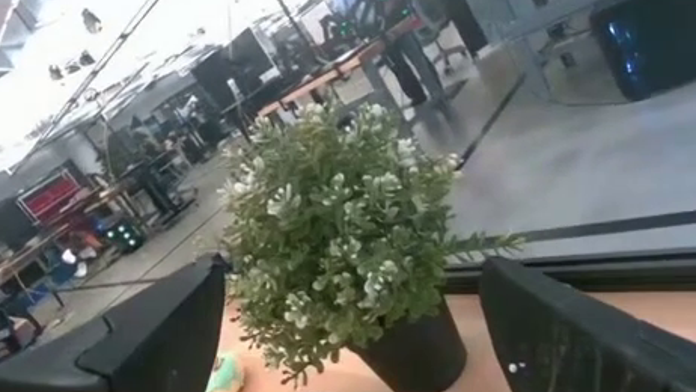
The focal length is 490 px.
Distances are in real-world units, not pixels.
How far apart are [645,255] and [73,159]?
398.6 centimetres

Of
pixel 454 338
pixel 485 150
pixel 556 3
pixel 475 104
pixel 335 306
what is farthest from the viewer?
pixel 475 104

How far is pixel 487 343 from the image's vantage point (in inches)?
14.69

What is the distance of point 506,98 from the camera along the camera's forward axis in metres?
2.73

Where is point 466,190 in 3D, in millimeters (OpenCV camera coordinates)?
(537, -24, 2285)

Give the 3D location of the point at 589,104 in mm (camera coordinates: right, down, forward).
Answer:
(1067, -404, 2239)

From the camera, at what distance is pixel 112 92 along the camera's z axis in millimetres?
3482

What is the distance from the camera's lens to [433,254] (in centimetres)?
28.7

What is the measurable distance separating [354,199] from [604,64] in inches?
88.35

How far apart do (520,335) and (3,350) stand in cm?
60.9

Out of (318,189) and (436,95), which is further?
(436,95)

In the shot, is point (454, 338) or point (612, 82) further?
point (612, 82)

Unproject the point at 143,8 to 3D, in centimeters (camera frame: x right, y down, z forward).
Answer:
(-138.3, -126.9, 320.8)

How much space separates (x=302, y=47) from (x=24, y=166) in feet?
7.43

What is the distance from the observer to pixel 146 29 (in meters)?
3.28

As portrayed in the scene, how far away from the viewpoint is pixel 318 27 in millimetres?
2984

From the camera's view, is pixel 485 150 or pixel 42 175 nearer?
pixel 485 150

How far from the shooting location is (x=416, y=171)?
0.996 feet

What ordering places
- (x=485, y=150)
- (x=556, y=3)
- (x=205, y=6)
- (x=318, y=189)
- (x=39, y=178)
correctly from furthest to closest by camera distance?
(x=39, y=178) > (x=205, y=6) > (x=485, y=150) > (x=556, y=3) > (x=318, y=189)

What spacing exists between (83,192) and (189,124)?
3.351 feet

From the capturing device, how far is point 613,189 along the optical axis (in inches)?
67.35

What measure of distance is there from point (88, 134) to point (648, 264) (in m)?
3.93

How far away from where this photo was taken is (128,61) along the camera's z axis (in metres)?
3.39
